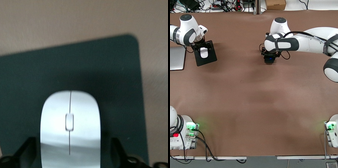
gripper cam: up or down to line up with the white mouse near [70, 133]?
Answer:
up
